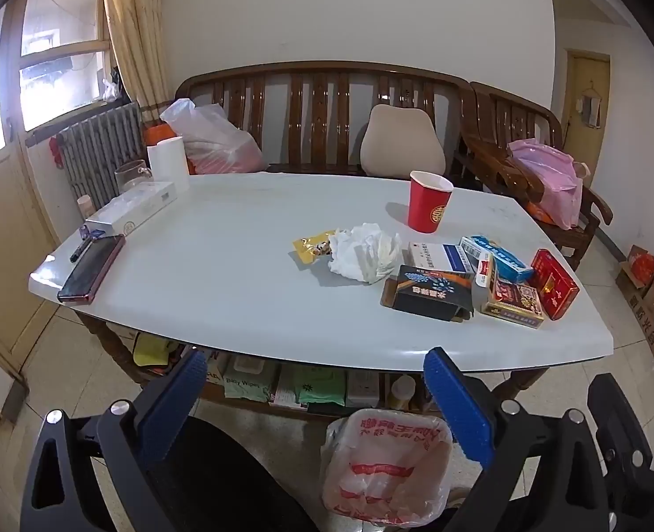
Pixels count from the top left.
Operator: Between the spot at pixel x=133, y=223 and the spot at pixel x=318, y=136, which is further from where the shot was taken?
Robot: Seen from the camera, of the spot at pixel x=318, y=136 and the spot at pixel x=133, y=223 the further one is the spot at pixel x=318, y=136.
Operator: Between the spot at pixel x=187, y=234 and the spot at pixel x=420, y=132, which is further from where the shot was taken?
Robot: Seen from the camera, of the spot at pixel x=420, y=132 and the spot at pixel x=187, y=234 the further one is the spot at pixel x=420, y=132.
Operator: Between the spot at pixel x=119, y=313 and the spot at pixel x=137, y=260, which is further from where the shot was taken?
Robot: Seen from the camera, of the spot at pixel x=137, y=260 and the spot at pixel x=119, y=313 the further one is the spot at pixel x=137, y=260.
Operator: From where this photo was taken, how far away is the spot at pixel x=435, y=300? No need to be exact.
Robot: In this image, the depth of the spot at pixel x=435, y=300 is roughly 11 in.
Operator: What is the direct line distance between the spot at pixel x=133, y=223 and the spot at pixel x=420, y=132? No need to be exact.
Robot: Measured in 3D, the distance from the spot at pixel x=133, y=223 to the spot at pixel x=420, y=132 is 49 in.
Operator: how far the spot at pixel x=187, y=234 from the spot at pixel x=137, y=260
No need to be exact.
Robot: The real-world distance between the spot at pixel x=187, y=234 and the spot at pixel x=137, y=260 is approximately 4 in.
